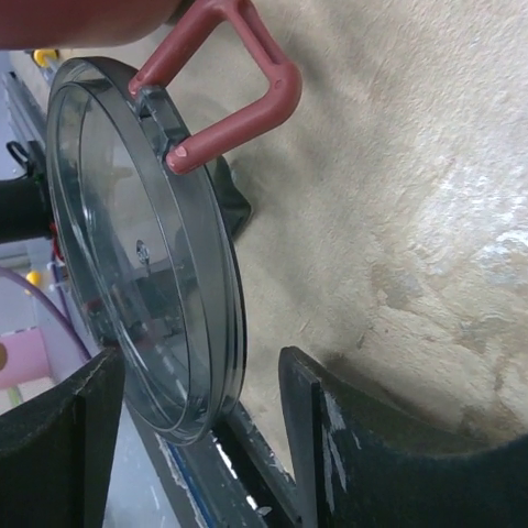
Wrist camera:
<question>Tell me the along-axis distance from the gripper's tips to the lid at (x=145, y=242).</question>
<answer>5.0 cm.</answer>
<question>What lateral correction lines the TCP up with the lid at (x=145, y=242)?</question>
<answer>My estimate is 2.2 cm to the left.</answer>
